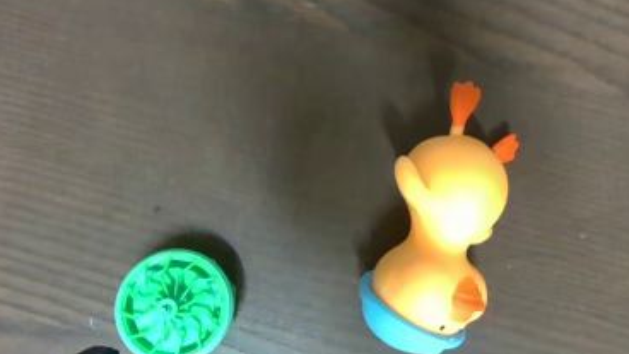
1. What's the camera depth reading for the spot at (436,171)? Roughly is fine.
244 millimetres
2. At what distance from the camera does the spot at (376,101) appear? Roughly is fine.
296 millimetres
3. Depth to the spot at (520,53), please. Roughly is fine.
300 millimetres
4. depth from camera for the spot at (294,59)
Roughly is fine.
301 millimetres
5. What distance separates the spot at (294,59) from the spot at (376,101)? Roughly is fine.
49 millimetres
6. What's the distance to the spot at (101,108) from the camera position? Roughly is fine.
298 millimetres
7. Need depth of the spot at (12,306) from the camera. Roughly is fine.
282 millimetres
